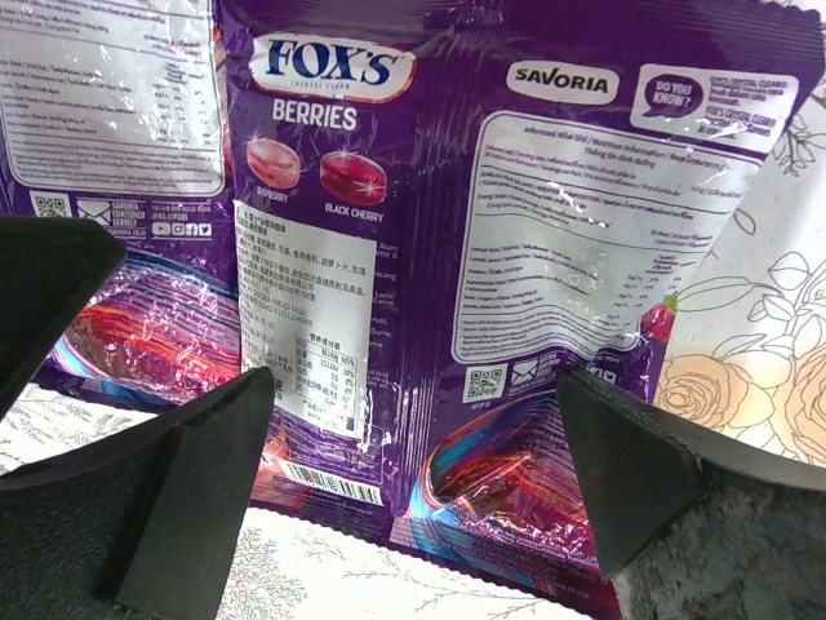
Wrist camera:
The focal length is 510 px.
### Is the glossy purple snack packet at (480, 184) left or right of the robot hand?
right

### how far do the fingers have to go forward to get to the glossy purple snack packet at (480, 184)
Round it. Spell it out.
one centimetre

